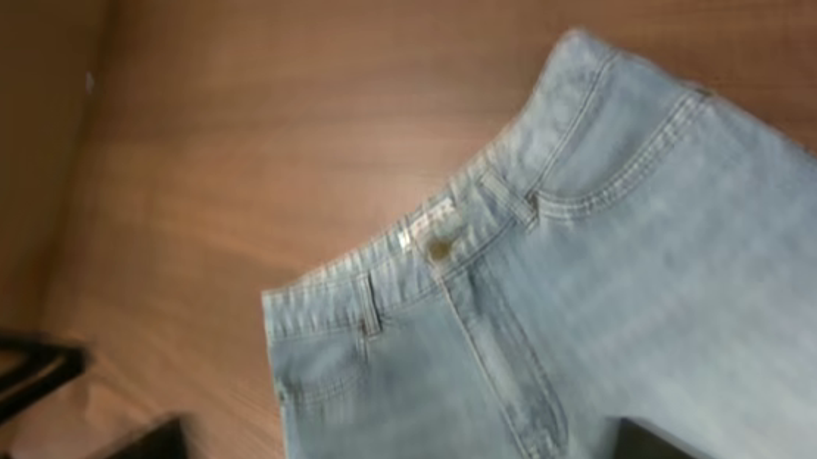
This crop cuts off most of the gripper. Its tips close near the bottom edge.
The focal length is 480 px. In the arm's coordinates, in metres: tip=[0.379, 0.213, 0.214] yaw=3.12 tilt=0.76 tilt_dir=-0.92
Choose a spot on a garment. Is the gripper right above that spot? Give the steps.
Garment: pixel (632, 274)
Going straight down, the gripper lands at: (603, 369)
Error right in the picture ≈ 0.019 m
Error up in the picture ≈ 0.056 m
Picture right, in the arm's axes = (cos(yaw), sin(yaw)) = (cos(3.12), sin(3.12)) = (-1.000, 0.022)
Picture up, in the arm's axes = (-sin(yaw), cos(yaw)) = (-0.022, -1.000)
Move = error right * picture right + error up * picture up = 0.019 * (-1.000, 0.022) + 0.056 * (-0.022, -1.000) = (-0.020, -0.056) m
New position = tip + move = (0.379, 0.213) + (-0.020, -0.056) = (0.359, 0.157) m
Distance to move = sqrt((-0.020)^2 + (-0.056)^2) = 0.059 m
Lined up (within 0.02 m)? 0.059 >= 0.02, so no
